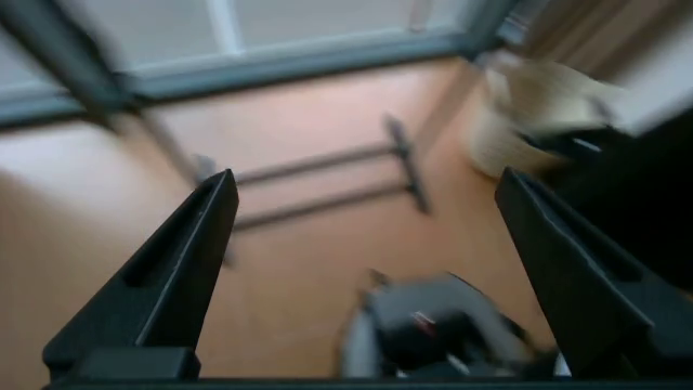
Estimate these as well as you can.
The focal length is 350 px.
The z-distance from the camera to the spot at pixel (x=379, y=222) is 131 cm.
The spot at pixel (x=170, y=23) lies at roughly 122 cm from the camera.
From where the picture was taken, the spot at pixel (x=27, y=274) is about 113 cm away.
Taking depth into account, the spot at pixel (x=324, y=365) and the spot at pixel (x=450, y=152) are 93 cm apart.
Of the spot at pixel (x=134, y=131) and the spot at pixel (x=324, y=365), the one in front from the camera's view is the spot at pixel (x=324, y=365).
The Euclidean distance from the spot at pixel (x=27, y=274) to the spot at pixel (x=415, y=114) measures 148 cm.
